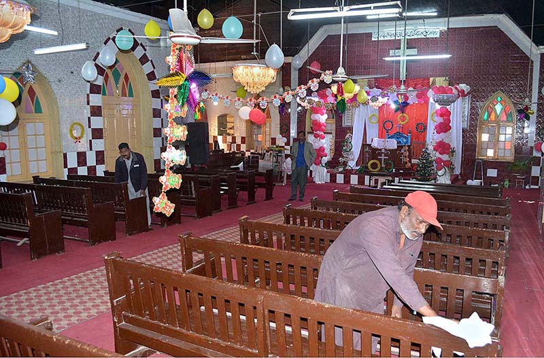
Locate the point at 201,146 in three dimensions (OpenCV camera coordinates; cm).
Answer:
(-202, -93, 1250)

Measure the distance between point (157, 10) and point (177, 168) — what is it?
490 centimetres

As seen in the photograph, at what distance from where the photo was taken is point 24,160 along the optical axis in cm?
969

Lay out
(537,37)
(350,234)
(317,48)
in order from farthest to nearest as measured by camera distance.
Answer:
(317,48)
(537,37)
(350,234)

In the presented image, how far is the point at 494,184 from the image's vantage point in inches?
542

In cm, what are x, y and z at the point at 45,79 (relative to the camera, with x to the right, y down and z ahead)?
(-503, -220, 967)

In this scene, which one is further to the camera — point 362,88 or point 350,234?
point 362,88

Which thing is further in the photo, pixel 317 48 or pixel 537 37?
pixel 317 48

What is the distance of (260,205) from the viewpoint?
10.1m

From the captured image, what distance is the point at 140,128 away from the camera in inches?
484

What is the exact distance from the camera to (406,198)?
2.45 metres

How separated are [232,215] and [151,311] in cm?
599

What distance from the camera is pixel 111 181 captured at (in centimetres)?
834

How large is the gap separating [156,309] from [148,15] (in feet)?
35.2

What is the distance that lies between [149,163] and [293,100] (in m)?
5.62

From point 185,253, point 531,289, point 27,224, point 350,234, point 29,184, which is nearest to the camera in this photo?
point 350,234

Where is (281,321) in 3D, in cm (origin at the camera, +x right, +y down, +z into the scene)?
(5, 77, 235)

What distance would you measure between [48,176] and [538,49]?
13786 millimetres

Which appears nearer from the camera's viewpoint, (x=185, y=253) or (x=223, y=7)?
(x=185, y=253)

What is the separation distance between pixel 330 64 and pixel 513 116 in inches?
237

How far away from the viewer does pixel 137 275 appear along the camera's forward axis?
2.87m

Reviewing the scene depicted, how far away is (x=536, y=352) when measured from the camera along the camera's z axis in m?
3.47

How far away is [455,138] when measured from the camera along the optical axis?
44.7 ft
